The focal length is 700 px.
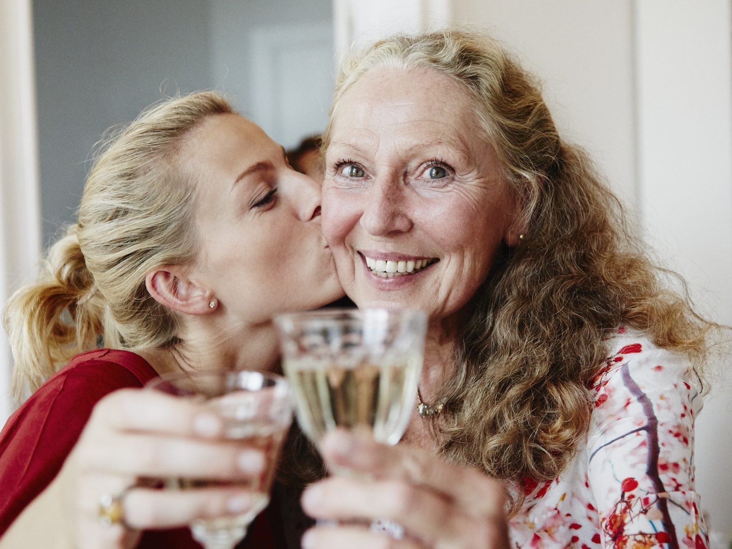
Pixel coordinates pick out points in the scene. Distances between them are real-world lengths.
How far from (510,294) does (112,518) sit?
1.07 metres

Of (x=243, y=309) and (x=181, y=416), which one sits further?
(x=243, y=309)

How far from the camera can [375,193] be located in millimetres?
1396

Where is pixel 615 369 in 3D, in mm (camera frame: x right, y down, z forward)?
(472, 180, 1322)

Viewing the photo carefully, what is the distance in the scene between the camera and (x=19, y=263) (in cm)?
229

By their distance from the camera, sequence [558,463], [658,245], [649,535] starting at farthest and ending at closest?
[658,245]
[558,463]
[649,535]

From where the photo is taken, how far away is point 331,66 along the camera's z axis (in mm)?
3036

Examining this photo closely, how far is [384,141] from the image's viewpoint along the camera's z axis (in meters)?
1.41

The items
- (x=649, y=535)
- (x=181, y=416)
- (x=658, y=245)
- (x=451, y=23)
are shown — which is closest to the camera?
(x=181, y=416)

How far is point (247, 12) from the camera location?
2808mm

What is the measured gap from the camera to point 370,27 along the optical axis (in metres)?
2.76

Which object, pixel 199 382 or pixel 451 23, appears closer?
pixel 199 382

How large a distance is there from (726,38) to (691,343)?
205 centimetres

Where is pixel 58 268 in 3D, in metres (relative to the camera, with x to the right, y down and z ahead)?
(-0.81, -0.02, 1.84)

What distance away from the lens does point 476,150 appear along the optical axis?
1.46m

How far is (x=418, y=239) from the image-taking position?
142cm

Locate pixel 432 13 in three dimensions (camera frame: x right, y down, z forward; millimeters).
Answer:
(246, -972, 2595)

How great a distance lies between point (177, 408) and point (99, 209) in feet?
3.83

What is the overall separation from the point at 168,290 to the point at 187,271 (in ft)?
0.23

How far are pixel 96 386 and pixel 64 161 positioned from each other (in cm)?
148

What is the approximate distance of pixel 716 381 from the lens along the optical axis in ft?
6.01

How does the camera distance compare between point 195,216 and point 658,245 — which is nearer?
point 195,216

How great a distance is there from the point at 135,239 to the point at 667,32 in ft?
7.99
